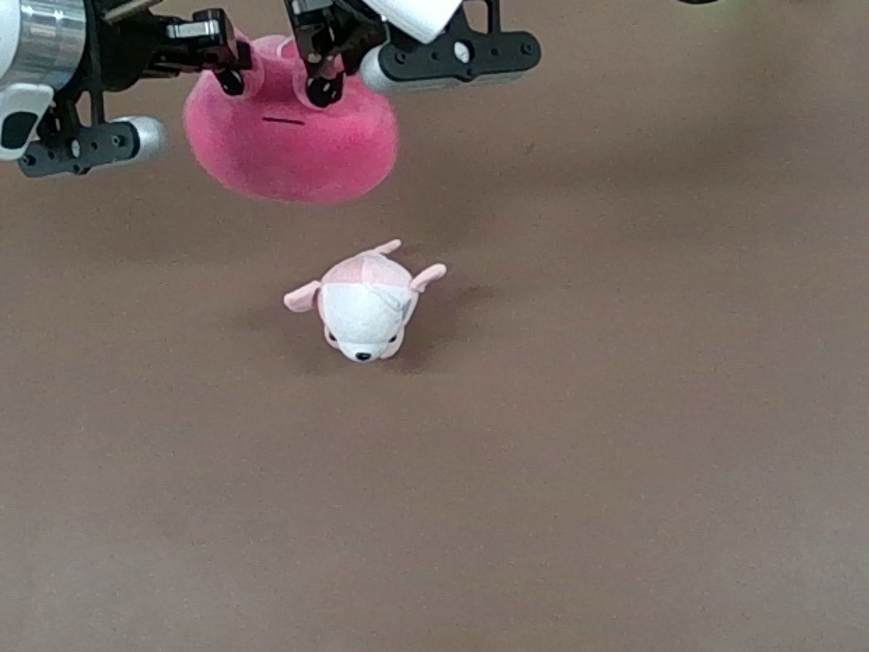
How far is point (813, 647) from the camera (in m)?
0.978
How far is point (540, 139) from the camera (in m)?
1.203
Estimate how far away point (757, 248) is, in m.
1.142
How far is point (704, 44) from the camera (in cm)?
124.8
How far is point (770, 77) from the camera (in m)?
1.226
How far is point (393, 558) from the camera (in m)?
1.021
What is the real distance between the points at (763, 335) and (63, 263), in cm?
86.1
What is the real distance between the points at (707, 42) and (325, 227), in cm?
57.4
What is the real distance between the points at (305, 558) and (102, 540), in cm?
23.0
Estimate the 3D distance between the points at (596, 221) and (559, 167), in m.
0.087
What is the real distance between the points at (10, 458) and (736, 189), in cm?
94.0
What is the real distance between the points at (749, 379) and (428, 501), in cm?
40.1
